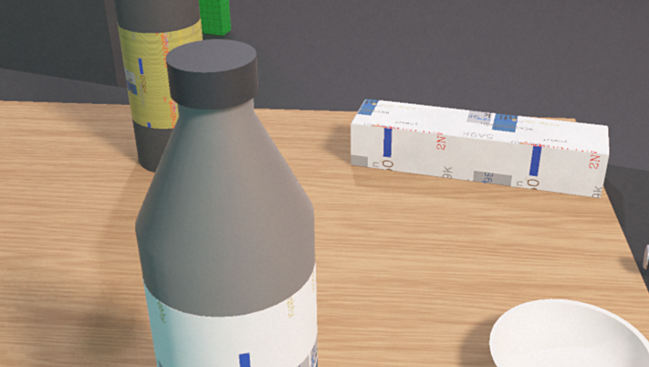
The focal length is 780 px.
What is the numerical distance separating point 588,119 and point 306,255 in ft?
6.44

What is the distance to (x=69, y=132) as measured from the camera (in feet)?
2.22

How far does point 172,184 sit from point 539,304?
9.89 inches

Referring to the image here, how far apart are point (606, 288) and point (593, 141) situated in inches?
5.26

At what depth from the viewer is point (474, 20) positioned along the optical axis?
9.196 ft

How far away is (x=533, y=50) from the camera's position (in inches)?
100.03

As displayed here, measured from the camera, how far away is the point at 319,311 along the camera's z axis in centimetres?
46.7

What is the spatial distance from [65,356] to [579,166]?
1.217 ft

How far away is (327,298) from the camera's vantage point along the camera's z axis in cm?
47.8

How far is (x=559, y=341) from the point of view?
1.423 ft

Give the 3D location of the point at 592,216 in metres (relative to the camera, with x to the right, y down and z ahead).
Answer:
(0.192, 0.024, 0.552)

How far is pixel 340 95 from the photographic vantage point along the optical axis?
2.25 m

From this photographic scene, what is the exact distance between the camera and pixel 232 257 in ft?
0.87

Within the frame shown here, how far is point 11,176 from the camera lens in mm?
611

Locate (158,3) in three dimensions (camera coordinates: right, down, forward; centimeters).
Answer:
(-11.5, -12.5, 54.3)

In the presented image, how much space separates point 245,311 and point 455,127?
353 millimetres

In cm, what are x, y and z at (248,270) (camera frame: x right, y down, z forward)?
(-2.6, 3.0, 26.7)
